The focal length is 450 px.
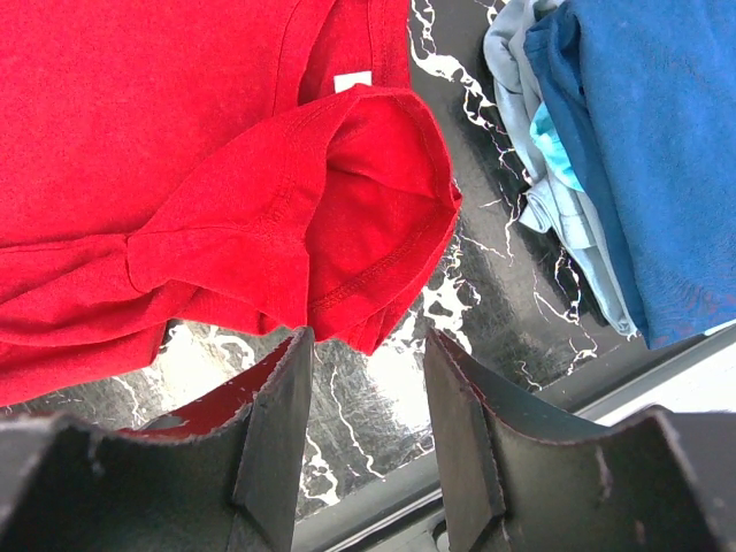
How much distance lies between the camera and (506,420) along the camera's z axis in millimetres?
74

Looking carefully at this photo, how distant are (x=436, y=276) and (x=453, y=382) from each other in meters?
0.21

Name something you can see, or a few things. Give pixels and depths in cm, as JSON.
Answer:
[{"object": "folded sleeve hem", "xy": [357, 231], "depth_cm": 26.7}]

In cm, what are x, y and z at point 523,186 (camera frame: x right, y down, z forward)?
(10.3, -6.4, 30.5)

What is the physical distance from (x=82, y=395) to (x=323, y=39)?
0.882ft

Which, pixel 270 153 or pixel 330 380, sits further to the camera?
pixel 330 380

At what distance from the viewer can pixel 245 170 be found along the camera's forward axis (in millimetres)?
219

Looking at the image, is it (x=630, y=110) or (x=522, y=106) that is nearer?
(x=630, y=110)

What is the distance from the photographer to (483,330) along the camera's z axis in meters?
0.31

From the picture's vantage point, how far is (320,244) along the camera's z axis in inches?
10.39

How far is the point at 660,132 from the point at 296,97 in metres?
0.20

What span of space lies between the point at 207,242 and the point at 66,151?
0.388ft

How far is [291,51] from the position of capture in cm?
26.6

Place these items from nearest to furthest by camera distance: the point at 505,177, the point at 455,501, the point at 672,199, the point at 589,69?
the point at 455,501 < the point at 589,69 < the point at 672,199 < the point at 505,177

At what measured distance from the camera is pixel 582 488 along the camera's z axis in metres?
0.05

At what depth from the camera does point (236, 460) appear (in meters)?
0.07

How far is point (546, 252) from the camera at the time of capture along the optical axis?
0.31m

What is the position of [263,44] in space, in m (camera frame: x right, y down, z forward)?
(-0.065, -0.141, 0.266)
